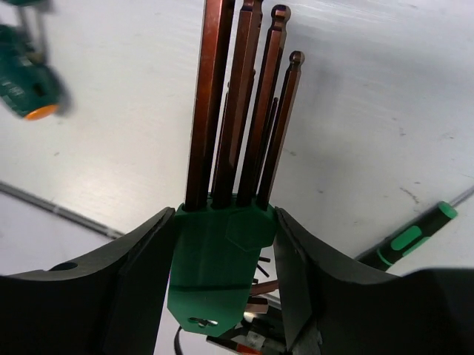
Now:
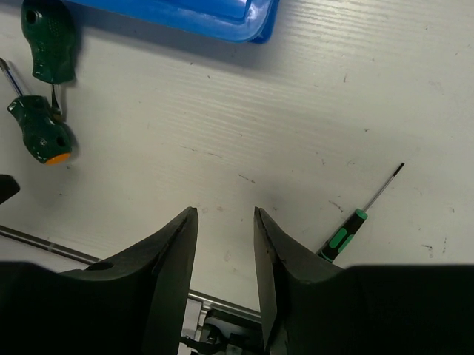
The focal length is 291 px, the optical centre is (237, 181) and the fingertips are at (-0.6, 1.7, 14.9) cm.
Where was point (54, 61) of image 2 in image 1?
out of view
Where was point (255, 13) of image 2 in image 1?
out of view
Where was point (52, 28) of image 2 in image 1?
out of view
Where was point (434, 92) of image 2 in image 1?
out of view
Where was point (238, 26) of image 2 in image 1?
out of view
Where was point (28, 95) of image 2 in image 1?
out of view
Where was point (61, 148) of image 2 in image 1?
[42, 98]
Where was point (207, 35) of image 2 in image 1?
out of view
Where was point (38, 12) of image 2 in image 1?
out of view
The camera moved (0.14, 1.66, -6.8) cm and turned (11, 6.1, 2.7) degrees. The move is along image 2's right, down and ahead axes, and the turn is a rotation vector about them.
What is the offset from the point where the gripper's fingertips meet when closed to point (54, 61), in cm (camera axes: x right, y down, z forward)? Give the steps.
In image 1: out of view, so can't triangulate
Depth by eye: about 22.4 cm
Right of the camera: about -14.3 cm
Down from the camera: about -9.4 cm
From the fingertips = (right, down, depth) - fingertips = (-14.3, -9.4, 22.4) - (-0.6, 1.7, 14.9) = (-13.7, -11.1, 7.5) cm
Between the fingers? no
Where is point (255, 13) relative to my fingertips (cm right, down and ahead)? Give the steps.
In image 1: out of view, so can't triangulate
Depth by eye: about 13.1 cm
Right of the camera = (x - centre x) * depth / focal length = (255 - 237) * 13.1 / 291 = 0.8 cm
Down from the camera = (y - centre y) * depth / focal length = (13 - 181) * 13.1 / 291 = -7.6 cm
From the fingertips = (right, down, depth) - fingertips = (0.8, -7.6, 13.1) - (-0.6, 1.7, 14.9) = (1.4, -9.3, -1.8) cm
Between the fingers? no
